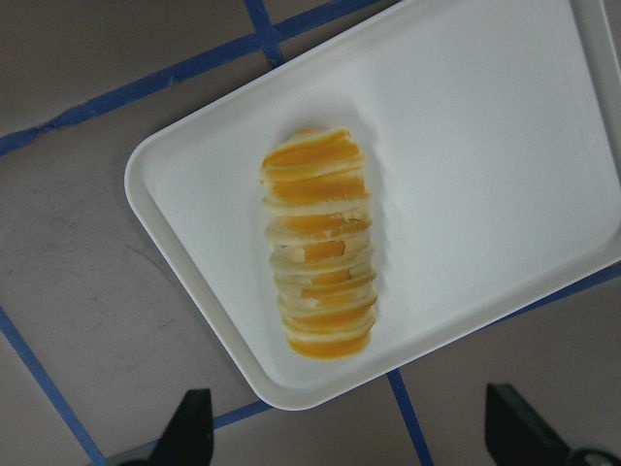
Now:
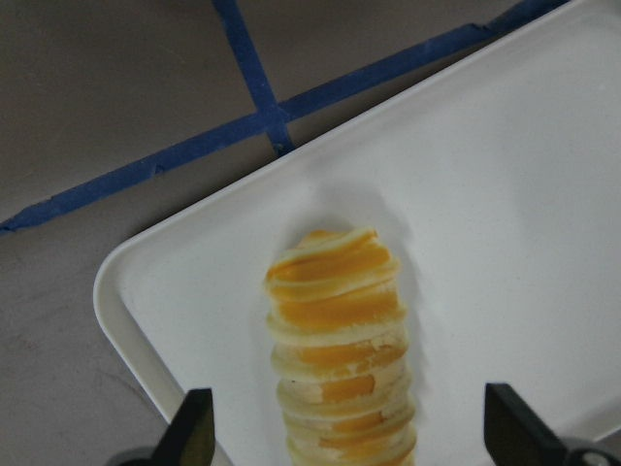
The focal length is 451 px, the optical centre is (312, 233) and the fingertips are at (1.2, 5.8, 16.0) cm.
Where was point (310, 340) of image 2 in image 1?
[296, 211]
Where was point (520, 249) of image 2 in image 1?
[465, 153]
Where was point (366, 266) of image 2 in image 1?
[340, 156]
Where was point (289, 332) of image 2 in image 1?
[280, 206]
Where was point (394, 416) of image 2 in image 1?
[359, 275]
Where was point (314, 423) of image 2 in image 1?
[298, 279]
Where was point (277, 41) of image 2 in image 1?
out of view
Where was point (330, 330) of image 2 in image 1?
[311, 203]
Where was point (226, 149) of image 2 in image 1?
[230, 63]
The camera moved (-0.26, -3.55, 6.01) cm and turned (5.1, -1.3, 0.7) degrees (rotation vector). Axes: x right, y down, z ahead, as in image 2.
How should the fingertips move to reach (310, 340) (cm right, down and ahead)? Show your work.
Match in image 1: (296, 211)
Lens distortion: small
With the camera's turn undone = (296, 211) rotated by (-5.1, 1.3, -0.7) degrees = (306, 251)
Disparity in y = 251 - 340 = -89 px
Pixels from centre = 251 - 233 = 18 px
Depth = (focal length * move down - pixels from centre * move ahead) / disparity = (451 * (-3.55) - 18 * 6.01) / (-89) = (-1601.05 - 108.18) / (-89) = -1709.23 / (-89) = 19.2 cm
Right of the camera = (x - centre x) * depth / focal length = (310 - 312) * 19.2 / 451 = -0.1 cm
Down from the camera = (y - centre y) * depth / focal length = (340 - 233) * 19.2 / 451 = 4.6 cm
From the fingertips = (right, down, depth) - fingertips = (-0.1, 4.6, 19.2) - (1.2, 5.8, 16.0) = (-1.3, -1.2, 3.2) cm
Between the fingers? no
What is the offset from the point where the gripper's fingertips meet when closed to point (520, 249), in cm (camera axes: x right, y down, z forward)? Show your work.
Match in image 1: (465, 153)
Lens distortion: small
With the camera's turn undone = (465, 153) rotated by (-5.1, 1.3, -0.7) degrees = (474, 191)
Disparity in y = 191 - 249 = -58 px
Pixels from centre = 191 - 233 = -42 px
Depth = (focal length * move down - pixels from centre * move ahead) / disparity = (451 * (-3.55) - (-42) * 6.01) / (-58) = (-1601.05 - (-252.42)) / (-58) = -1348.63 / (-58) = 23.3 cm
Right of the camera = (x - centre x) * depth / focal length = (520 - 312) * 23.3 / 451 = 10.7 cm
Down from the camera = (y - centre y) * depth / focal length = (249 - 233) * 23.3 / 451 = 0.8 cm
From the fingertips = (right, down, depth) - fingertips = (10.7, 0.8, 23.3) - (1.2, 5.8, 16.0) = (9.5, -5.0, 7.3) cm
Between the fingers? no
